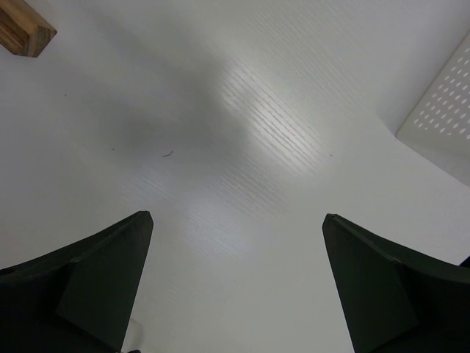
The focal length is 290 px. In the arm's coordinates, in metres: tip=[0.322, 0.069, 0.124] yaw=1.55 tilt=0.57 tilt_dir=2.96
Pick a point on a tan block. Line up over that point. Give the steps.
Tan block: pixel (22, 29)
Going straight down, the gripper lands at: (221, 160)
Offset right in the picture ≈ -0.144 m
Offset up in the picture ≈ 0.110 m
Picture right, in the arm's axes = (cos(yaw), sin(yaw)) = (cos(1.55), sin(1.55)) = (0.021, 1.000)
Picture up, in the arm's axes = (-sin(yaw), cos(yaw)) = (-1.000, 0.021)
Move = offset right * picture right + offset up * picture up = -0.144 * (0.021, 1.000) + 0.110 * (-1.000, 0.021) = (-0.113, -0.142) m
Target = tip + move = (0.322, 0.069) + (-0.113, -0.142) = (0.209, -0.073) m
Distance to move = sqrt((-0.113)^2 + (-0.142)^2) = 0.181 m
Already lined up (within 0.02 m)? 0.181 >= 0.02, so no
